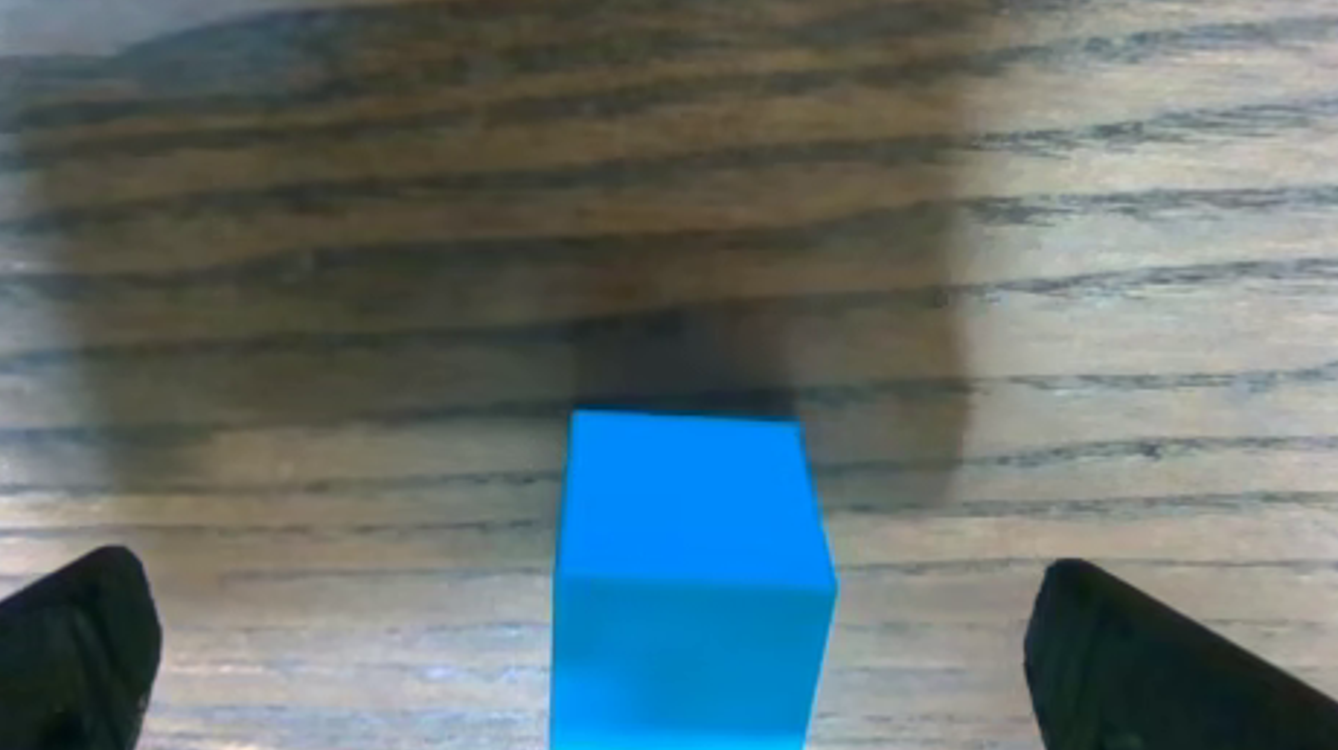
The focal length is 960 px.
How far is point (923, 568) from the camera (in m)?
0.116
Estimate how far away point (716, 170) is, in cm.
9.3
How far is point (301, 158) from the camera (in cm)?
9.4
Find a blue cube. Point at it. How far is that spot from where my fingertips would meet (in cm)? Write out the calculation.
Where the fingertips would meet: at (589, 608), depth ≈ 9.9 cm
Blue cube: at (696, 577), depth ≈ 8.6 cm
Forward = object depth − fingertip depth = 8.6 − 9.9 = -1.3 cm
Right of the fingertips ≈ 1.0 cm
Down from the fingertips ≈ -0.7 cm
Distance = √(forward² + right² + down²) = √((-1.3)² + 1.0² + (-0.7)²) = 1.8 cm
